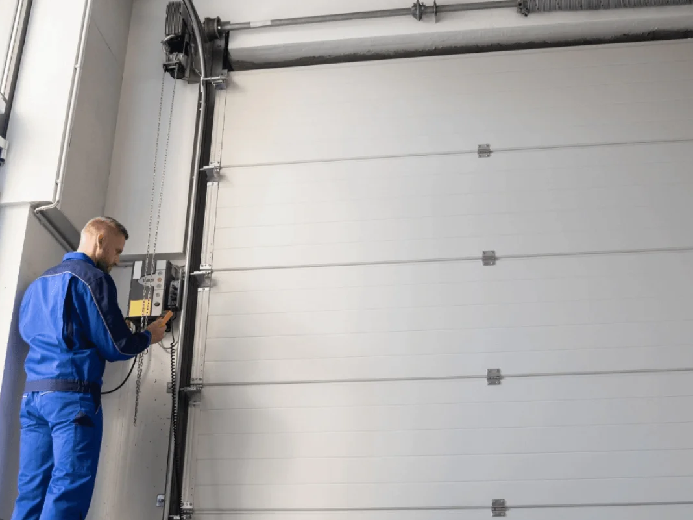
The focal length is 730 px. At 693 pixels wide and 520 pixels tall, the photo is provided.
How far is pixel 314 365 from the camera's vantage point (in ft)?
15.7

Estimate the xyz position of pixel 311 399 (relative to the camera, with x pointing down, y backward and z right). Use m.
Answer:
(0.89, -4.70, -0.22)

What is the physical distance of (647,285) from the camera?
474 cm

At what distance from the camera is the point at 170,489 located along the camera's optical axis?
450cm

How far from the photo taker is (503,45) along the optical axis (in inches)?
222

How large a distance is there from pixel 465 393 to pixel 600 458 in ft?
2.86

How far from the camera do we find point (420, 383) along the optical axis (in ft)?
15.3

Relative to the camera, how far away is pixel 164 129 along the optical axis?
552 cm

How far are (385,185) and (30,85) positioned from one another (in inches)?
97.8

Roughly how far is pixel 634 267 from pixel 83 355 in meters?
3.43

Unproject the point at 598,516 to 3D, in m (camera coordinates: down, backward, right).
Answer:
(1.49, -4.26, 1.46)

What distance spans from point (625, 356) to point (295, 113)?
285 centimetres

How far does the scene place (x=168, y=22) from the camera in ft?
18.5

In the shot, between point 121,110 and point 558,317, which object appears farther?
point 121,110

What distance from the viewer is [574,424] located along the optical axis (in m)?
4.46

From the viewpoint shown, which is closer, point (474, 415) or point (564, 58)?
point (474, 415)

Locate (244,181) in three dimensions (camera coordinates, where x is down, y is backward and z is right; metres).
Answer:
(-0.57, -5.31, -0.73)

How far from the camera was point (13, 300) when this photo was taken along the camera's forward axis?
14.1 ft

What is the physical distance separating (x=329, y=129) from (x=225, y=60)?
1083 millimetres

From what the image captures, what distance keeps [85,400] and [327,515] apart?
1.59m
